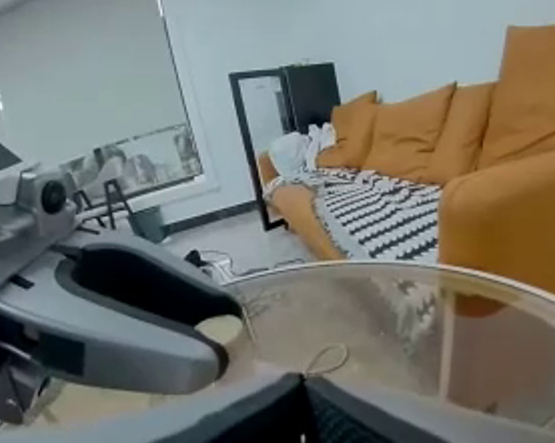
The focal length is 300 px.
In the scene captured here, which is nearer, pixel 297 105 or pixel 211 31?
pixel 297 105

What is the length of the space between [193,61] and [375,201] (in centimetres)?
240.2

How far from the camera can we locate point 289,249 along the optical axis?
1806mm

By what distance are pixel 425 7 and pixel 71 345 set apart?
1496mm

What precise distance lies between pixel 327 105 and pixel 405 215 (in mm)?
1597

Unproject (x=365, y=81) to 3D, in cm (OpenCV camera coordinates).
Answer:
(52.9, -86.2, 170.2)

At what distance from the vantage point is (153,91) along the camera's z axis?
2.67 meters

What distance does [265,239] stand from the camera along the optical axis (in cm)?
208.5

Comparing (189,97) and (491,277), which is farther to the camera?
(189,97)

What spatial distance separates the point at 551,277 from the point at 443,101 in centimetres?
79.8

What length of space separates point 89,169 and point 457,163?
3090mm

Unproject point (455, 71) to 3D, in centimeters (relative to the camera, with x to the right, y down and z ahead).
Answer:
(69.3, -59.9, 100.3)

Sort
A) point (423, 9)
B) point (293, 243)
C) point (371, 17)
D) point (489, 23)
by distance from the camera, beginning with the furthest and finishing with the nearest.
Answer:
1. point (293, 243)
2. point (371, 17)
3. point (423, 9)
4. point (489, 23)

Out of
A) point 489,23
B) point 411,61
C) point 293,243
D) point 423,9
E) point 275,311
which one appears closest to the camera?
point 275,311

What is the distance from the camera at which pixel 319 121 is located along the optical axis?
82.70 inches

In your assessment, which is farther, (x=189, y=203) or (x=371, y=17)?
(x=189, y=203)

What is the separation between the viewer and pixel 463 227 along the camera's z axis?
330mm

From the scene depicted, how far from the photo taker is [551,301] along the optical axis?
0.23 m

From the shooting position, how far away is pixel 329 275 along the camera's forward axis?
43.4cm

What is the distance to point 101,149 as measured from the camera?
8.890ft

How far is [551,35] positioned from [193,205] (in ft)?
9.22

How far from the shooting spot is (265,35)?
2.56 meters

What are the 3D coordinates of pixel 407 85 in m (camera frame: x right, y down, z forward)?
(0.628, -0.672, 1.326)
